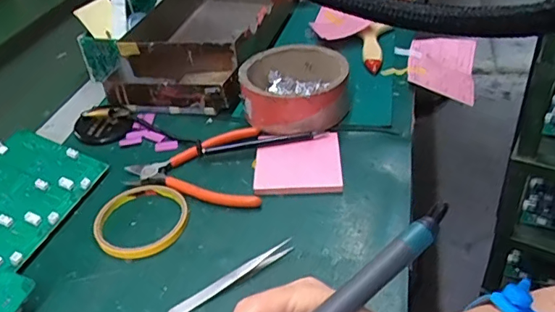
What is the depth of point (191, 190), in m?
0.499
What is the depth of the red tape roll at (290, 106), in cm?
56.7
